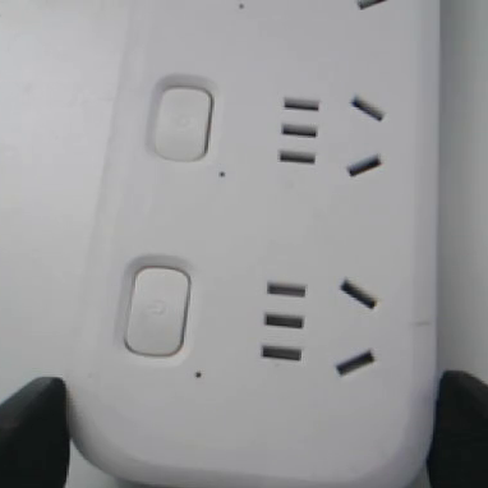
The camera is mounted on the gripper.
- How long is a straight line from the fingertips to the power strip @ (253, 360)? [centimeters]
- ~2.3 centimeters.
